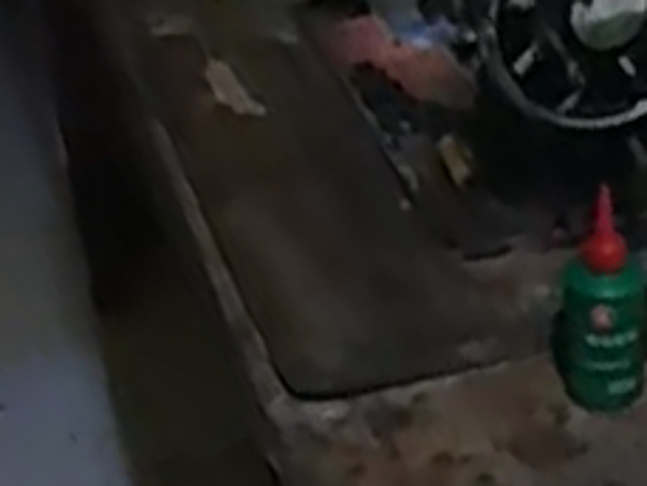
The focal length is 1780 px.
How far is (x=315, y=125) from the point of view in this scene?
3.659ft

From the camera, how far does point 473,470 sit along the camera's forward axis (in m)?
0.883

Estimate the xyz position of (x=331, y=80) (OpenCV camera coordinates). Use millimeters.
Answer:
(6, -105, 1172)

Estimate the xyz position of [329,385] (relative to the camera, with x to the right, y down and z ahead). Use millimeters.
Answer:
(3, 75, 941)

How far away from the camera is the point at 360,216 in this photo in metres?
1.094

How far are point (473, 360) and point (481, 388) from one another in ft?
0.060

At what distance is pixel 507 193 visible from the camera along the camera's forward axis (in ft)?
3.465

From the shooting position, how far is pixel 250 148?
114.1 centimetres

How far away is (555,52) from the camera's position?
0.931 metres

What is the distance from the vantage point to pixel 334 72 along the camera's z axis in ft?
3.849

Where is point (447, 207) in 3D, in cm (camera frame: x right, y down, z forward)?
(7.4, -2.1, 107.0)

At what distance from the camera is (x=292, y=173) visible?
3.625 ft

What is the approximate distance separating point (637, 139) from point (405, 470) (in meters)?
0.221

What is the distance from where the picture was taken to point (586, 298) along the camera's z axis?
88.1cm
